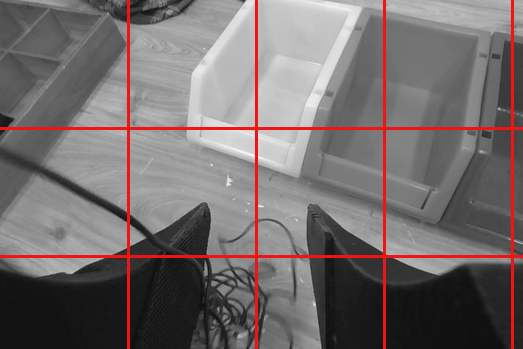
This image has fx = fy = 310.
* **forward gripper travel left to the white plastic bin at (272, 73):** 26.1cm
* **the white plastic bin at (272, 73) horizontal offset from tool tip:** right 0.5cm
